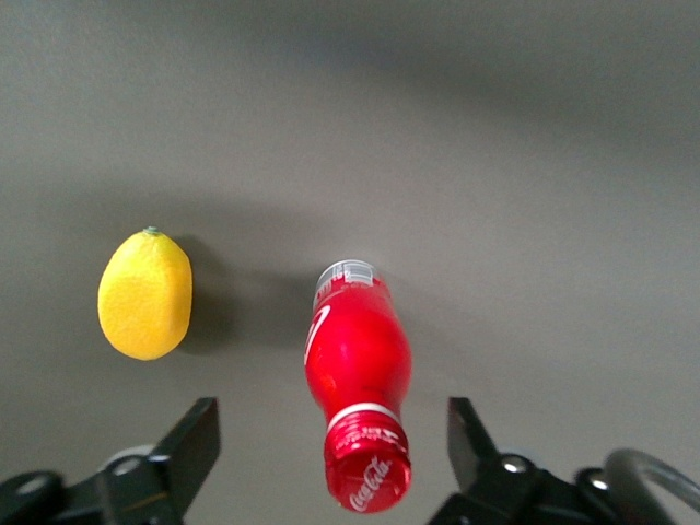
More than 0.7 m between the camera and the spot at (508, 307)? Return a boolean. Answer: False
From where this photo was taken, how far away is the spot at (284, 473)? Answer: ~0.322 m
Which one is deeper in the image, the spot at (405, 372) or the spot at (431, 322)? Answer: The spot at (431, 322)
